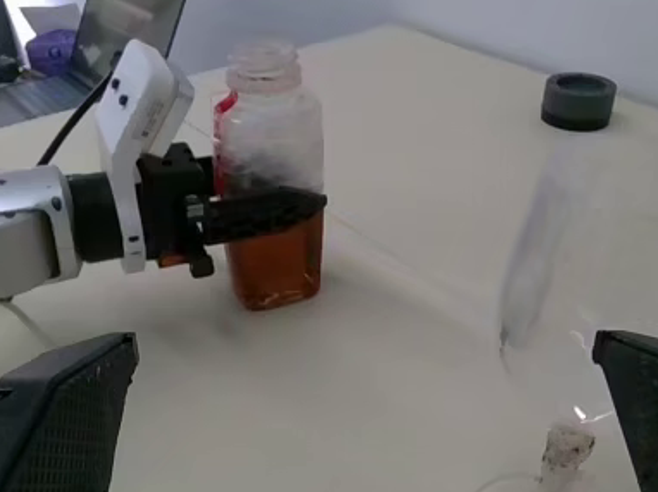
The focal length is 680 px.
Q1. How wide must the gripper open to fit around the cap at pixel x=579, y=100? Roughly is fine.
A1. 2 inches.

